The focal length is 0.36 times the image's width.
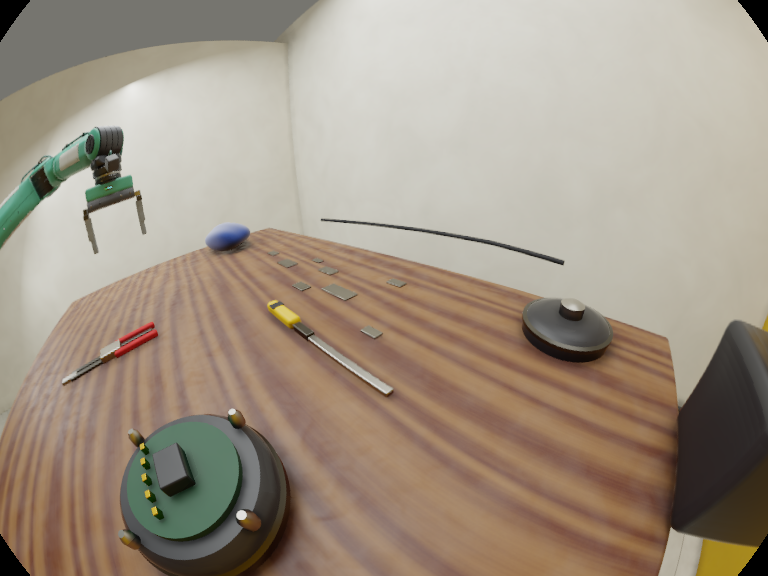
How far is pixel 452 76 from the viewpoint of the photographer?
3.469 feet

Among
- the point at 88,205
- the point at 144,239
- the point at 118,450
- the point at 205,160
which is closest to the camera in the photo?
the point at 118,450

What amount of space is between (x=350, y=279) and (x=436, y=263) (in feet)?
3.338

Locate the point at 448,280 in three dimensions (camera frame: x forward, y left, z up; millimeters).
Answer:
(621, -148, 17)

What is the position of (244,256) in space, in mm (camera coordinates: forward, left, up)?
(937, 524, 118)

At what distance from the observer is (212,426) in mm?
213

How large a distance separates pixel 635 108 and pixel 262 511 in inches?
56.03

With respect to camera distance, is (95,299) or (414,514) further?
(95,299)

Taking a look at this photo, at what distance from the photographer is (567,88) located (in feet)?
2.400

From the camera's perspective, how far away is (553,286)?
1122mm

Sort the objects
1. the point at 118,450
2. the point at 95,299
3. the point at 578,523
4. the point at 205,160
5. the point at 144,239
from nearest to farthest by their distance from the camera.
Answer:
the point at 578,523 → the point at 118,450 → the point at 95,299 → the point at 144,239 → the point at 205,160

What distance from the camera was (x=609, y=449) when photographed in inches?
7.54

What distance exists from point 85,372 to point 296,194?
238.6cm

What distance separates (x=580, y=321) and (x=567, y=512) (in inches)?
11.74

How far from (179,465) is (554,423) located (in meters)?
0.380

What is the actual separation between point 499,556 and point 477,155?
4.551 feet

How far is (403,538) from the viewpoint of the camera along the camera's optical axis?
0.528ft

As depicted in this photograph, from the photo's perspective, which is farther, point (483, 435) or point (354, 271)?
point (354, 271)

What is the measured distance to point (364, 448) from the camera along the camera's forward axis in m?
0.253

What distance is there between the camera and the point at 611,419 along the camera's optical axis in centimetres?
22.5

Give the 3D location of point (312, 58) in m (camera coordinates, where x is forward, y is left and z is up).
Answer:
(1.648, 0.586, 1.882)

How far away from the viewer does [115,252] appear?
4.493 feet

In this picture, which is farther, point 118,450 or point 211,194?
point 211,194
